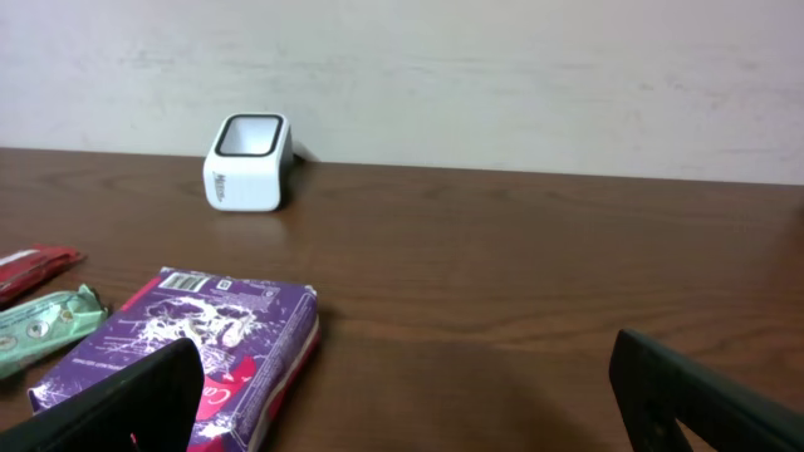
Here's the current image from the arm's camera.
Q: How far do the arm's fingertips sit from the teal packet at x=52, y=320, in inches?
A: 12.5
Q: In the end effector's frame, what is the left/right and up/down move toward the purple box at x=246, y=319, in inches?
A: 3.7 left, 3.5 down
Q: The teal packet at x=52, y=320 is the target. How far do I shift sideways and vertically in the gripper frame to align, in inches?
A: 9.8 left, 4.4 down
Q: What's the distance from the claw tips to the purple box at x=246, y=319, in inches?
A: 7.3
